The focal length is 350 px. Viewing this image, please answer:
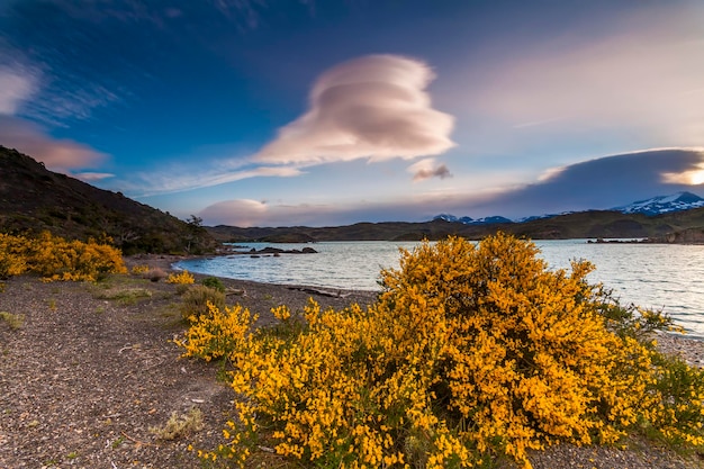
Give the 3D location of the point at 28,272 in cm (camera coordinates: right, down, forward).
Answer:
(-1710, 202, 1859)

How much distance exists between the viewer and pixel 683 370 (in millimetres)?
5867

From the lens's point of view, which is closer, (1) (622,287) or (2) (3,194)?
(1) (622,287)

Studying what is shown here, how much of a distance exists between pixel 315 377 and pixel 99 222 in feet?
204

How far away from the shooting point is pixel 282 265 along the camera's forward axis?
173ft

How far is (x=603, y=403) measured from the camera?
539 centimetres

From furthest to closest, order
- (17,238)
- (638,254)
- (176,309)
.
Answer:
(638,254) > (17,238) > (176,309)

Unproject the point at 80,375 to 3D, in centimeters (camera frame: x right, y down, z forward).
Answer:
(-524, 271, 679)

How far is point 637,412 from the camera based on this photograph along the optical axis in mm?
5371

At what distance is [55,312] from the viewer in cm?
1109

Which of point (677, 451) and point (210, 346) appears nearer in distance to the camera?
point (677, 451)

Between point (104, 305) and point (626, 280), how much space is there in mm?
36955

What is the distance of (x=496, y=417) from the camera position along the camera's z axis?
4.41 metres

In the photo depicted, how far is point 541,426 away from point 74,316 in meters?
12.7

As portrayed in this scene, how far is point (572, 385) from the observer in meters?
4.68

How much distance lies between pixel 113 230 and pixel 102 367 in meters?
56.2

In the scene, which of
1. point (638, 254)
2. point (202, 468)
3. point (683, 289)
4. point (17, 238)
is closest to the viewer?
point (202, 468)

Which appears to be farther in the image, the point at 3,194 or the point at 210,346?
the point at 3,194

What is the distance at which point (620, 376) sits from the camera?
222 inches

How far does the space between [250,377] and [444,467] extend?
2.44 m

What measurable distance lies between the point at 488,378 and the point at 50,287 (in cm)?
1809

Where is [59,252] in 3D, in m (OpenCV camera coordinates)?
(-15.86, 0.97, 19.03)

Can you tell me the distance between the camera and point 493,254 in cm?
574
